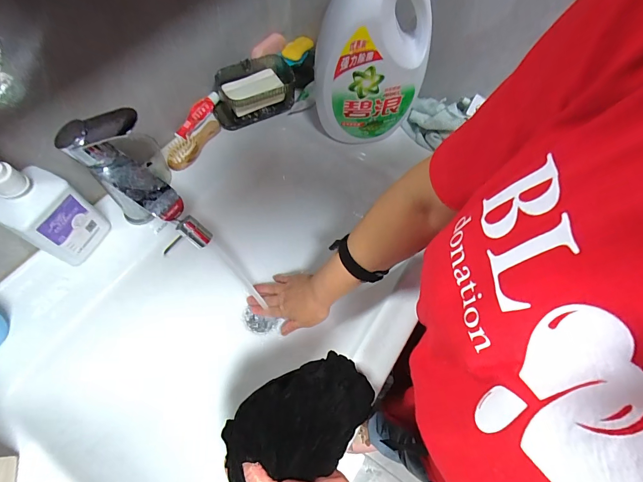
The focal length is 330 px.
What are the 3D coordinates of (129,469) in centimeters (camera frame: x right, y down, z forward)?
(-24.5, 29.2, 41.6)

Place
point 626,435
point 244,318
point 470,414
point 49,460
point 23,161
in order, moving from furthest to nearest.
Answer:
point 244,318 > point 23,161 > point 49,460 > point 470,414 > point 626,435

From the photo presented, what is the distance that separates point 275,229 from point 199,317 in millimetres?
209

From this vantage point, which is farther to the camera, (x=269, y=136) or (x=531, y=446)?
(x=269, y=136)

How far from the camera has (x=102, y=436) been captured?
435 millimetres

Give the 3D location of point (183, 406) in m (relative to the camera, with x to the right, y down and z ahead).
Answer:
(-0.211, 0.253, 0.503)

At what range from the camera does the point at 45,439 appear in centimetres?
40.0

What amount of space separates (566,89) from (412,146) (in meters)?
0.449

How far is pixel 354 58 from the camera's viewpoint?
1.569 ft

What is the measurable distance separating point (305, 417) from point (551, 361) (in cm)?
25.4

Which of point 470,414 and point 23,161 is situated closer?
point 470,414

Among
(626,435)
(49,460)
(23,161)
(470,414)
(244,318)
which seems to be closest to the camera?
(626,435)

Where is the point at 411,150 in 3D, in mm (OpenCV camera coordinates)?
(166, -167, 626)

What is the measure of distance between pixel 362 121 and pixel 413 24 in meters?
0.179

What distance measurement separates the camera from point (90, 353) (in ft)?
1.590

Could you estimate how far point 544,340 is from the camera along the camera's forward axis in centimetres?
17.2

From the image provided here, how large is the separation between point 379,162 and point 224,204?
29.5 centimetres

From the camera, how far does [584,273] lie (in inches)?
6.12

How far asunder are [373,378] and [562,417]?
307mm

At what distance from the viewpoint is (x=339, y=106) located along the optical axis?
0.544 metres

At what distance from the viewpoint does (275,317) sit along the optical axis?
595 mm

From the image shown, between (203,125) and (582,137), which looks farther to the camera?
(203,125)

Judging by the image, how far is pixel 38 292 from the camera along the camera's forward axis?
1.515 ft
